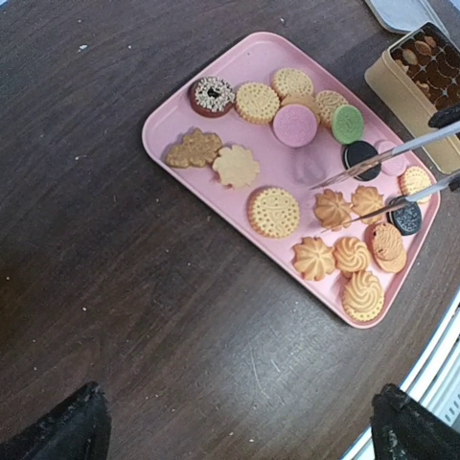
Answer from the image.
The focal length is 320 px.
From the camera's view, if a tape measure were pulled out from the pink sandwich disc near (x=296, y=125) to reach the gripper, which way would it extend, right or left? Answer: left
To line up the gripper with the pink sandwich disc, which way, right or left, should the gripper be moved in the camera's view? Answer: right
